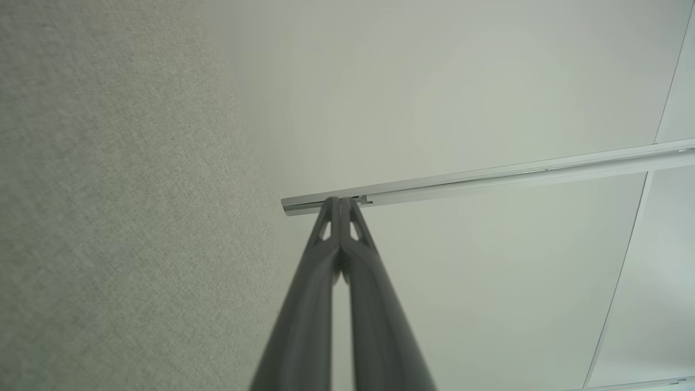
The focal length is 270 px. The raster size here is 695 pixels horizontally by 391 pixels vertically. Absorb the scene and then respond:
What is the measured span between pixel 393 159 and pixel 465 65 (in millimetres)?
276

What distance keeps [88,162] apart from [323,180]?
600mm

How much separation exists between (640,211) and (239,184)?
1.03m

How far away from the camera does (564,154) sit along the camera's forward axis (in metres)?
0.70

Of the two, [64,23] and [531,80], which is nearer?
[64,23]

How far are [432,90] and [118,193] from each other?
2.079 ft

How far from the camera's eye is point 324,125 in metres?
0.67

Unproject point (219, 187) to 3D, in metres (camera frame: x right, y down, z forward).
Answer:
(-0.123, -0.001, 0.257)

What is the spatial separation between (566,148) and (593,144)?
0.247 feet

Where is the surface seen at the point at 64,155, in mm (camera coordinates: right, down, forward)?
(-146, -17, 131)

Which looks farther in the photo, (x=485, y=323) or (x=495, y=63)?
(x=485, y=323)

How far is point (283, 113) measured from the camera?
0.66 meters

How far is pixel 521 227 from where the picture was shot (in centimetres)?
78.5

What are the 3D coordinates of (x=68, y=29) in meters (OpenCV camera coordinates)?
(-0.158, -0.090, 0.140)

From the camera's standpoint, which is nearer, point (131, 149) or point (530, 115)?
point (131, 149)

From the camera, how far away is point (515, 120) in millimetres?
664

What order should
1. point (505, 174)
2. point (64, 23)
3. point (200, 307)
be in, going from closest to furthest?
point (64, 23) → point (200, 307) → point (505, 174)

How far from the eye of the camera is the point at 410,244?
81.9cm

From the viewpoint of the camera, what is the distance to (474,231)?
2.612 ft

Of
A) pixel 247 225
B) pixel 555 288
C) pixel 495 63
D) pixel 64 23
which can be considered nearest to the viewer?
pixel 64 23

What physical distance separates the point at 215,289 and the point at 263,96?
529mm

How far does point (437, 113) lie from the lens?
656 mm

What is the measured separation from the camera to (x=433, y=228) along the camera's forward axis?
0.80 meters
